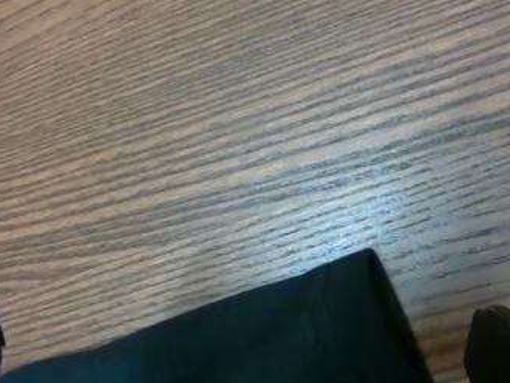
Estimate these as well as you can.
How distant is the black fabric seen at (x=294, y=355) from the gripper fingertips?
6.8 cm
